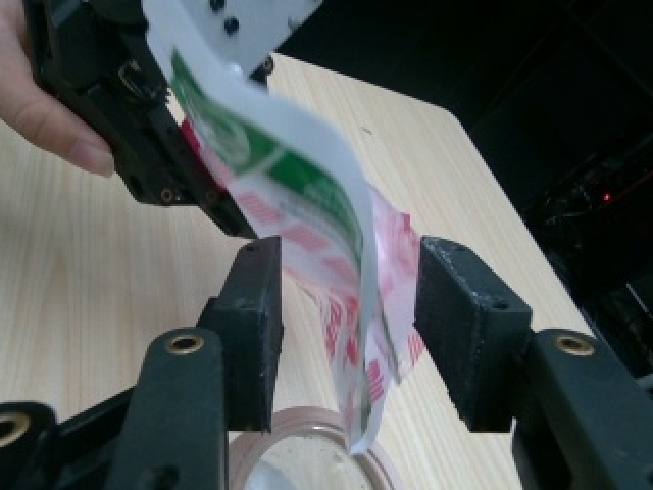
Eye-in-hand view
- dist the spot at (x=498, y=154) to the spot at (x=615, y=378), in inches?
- 65.6in
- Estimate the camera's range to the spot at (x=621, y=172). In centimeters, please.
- 185.3cm
